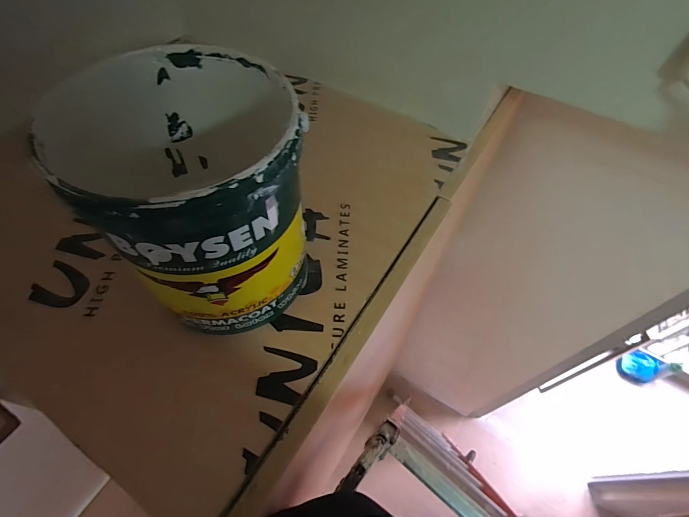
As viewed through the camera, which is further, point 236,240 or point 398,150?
point 398,150

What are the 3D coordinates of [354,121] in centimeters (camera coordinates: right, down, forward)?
(1.6, -21.8, 56.8)

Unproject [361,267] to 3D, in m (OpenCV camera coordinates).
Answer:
(0.020, 0.011, 0.417)

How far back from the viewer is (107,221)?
0.220 m

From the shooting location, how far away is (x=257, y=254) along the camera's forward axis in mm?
275

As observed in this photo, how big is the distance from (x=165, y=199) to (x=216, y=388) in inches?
11.62

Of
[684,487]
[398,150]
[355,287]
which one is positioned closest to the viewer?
[355,287]

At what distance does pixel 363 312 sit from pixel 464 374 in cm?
194.5

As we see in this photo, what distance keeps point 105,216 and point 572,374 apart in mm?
2561

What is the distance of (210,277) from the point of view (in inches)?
10.75

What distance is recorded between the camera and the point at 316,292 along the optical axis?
0.399 m

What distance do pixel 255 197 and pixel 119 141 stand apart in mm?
171

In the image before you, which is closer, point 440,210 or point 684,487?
point 440,210

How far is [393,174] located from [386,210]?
70 millimetres

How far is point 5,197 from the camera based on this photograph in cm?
60.3

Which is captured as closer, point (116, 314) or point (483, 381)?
point (116, 314)

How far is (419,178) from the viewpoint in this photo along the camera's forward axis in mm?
504

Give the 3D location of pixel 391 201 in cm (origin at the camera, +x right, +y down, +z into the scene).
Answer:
(6.3, -7.7, 47.7)

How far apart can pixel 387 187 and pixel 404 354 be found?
2202 millimetres

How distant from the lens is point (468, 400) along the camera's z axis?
7.133ft

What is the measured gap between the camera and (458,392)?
219.0cm

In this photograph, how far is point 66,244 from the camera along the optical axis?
41.4cm

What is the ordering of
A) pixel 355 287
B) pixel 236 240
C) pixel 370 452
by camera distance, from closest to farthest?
pixel 236 240
pixel 355 287
pixel 370 452
